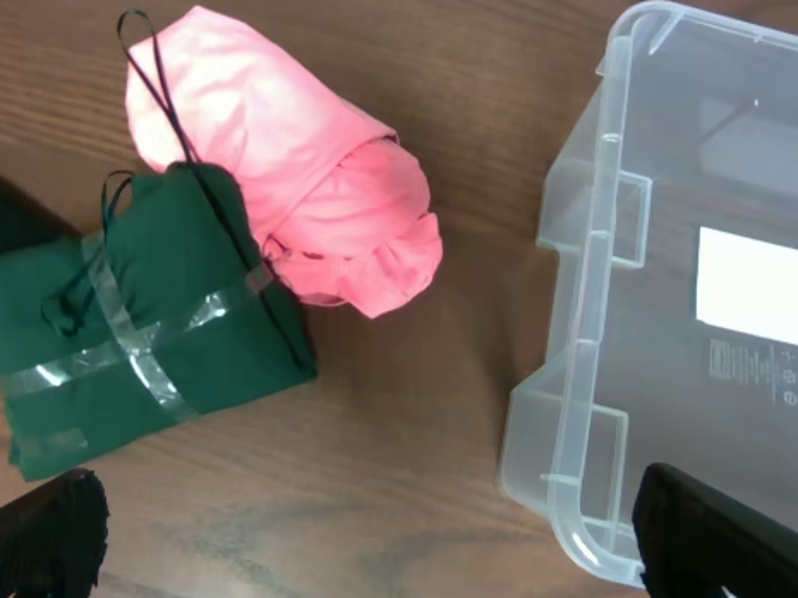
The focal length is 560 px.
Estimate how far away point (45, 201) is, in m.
0.370
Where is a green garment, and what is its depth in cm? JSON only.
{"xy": [235, 360], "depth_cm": 30.9}
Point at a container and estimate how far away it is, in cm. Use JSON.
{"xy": [735, 143], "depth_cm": 35.2}
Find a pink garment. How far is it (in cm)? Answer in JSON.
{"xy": [333, 184], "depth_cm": 32.8}
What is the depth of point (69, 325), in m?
0.286
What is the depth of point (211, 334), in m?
0.304
